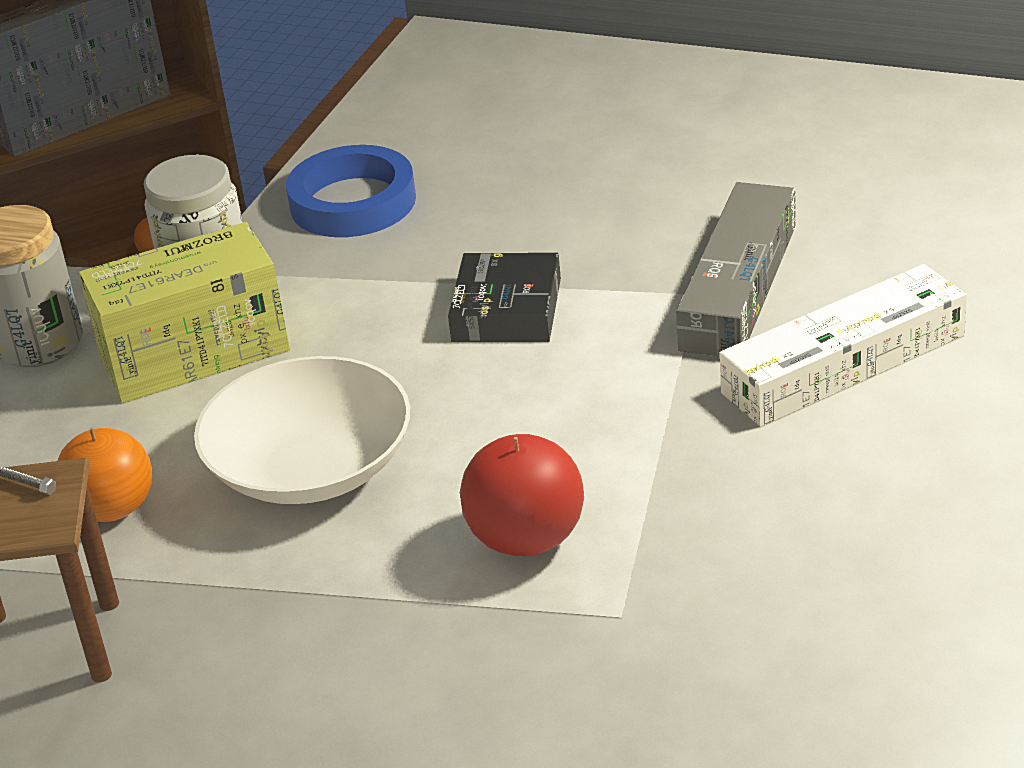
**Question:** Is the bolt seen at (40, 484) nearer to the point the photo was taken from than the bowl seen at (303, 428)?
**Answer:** Yes.

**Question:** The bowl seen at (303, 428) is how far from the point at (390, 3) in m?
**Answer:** Around 2.7 metres.

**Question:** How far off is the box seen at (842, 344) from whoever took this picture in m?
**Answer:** Around 1.5 metres.

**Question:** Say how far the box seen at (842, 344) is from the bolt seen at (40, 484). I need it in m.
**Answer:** Around 0.6 metres.

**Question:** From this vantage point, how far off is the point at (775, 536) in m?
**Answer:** Around 1.4 metres.

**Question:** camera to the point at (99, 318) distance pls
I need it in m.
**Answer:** Around 1.5 metres.

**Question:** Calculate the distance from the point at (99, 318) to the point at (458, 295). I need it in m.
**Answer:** Around 0.3 metres.

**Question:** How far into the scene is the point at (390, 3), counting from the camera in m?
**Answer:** Around 4.0 metres.

